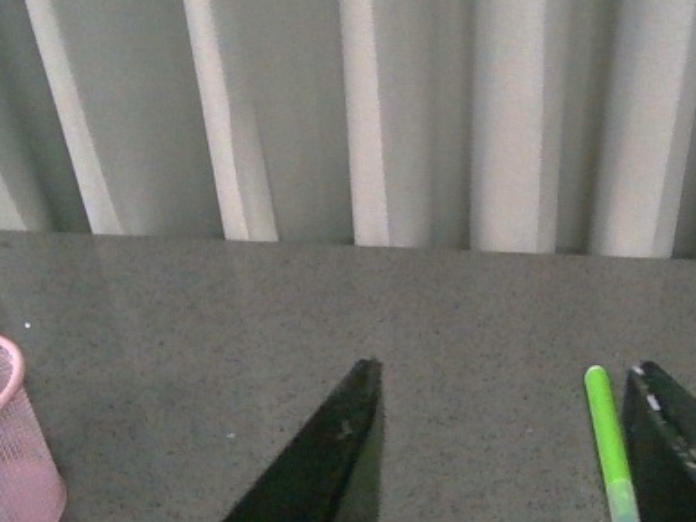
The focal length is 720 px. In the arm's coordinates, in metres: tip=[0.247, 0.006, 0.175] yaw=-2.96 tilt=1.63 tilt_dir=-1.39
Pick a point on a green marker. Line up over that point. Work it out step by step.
Green marker: pixel (608, 441)
Spot straight below the gripper: below the image
Gap right in the image ≈ 0.089 m
Gap up in the image ≈ 0.242 m
Image right, in the arm's axes = (cos(yaw), sin(yaw)) = (cos(-2.96), sin(-2.96)) = (-0.984, -0.181)
Image up, in the arm's axes = (-sin(yaw), cos(yaw)) = (0.181, -0.984)
Move = gap right × image right + gap up × image up = 0.089 × (-0.984, -0.181) + 0.242 × (0.181, -0.984) = (-0.044, -0.254) m
Goal = tip + move = (0.247, 0.006) + (-0.044, -0.254) = (0.203, -0.248) m
Length of the move = √((-0.044)² + (-0.254)²) = 0.258 m
Lined up already (within 0.02 m)? 0.258 ≥ 0.02, so no
